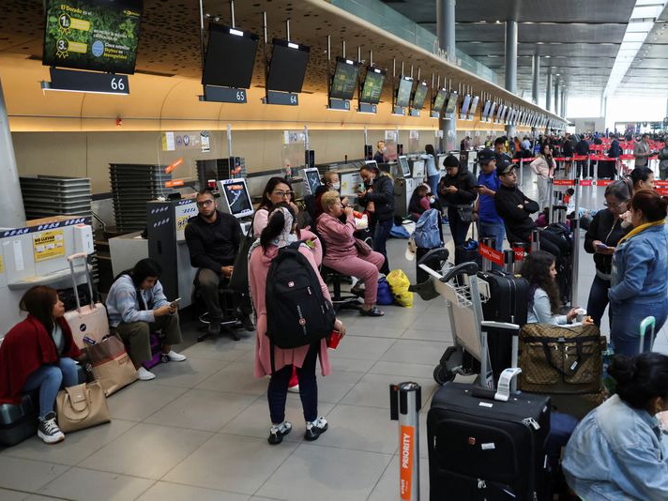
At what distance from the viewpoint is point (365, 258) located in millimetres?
7091

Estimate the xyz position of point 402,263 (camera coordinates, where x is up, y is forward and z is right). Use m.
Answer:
(-0.20, 9.58, 1.05)

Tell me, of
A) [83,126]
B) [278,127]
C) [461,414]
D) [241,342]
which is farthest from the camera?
[278,127]

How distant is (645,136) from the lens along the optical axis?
21083 millimetres

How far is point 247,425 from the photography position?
433cm

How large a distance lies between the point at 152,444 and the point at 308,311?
148cm

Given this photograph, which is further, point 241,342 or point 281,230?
point 241,342

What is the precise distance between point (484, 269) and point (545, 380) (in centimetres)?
198

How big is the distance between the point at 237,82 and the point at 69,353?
372 cm

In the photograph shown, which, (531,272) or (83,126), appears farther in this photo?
(83,126)

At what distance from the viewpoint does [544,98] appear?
211 ft

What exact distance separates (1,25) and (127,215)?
98.3 inches

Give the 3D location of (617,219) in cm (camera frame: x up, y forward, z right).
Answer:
(27, 541, 247)

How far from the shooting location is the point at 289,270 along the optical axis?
144 inches

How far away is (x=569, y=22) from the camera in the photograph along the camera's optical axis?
2392cm

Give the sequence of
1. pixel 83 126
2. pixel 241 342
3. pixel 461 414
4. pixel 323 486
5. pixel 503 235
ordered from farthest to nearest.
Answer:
pixel 83 126 > pixel 503 235 > pixel 241 342 > pixel 323 486 > pixel 461 414

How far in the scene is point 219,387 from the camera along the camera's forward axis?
16.5 feet

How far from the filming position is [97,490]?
11.6 ft

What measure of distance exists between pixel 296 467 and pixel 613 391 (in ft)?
6.06

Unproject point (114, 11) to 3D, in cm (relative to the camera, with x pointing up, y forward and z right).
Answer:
(203, 524, -186)

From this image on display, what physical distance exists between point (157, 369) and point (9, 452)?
1582 mm

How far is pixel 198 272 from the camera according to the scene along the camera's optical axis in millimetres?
6366

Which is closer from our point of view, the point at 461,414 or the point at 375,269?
the point at 461,414
